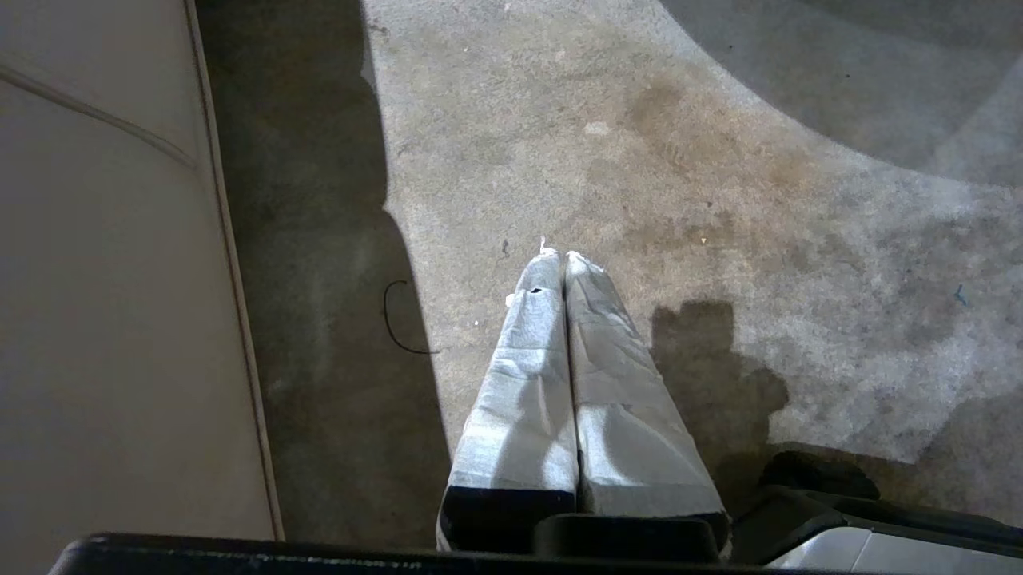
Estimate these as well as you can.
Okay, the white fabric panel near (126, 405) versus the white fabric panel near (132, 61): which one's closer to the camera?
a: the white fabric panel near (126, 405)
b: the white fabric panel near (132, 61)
a
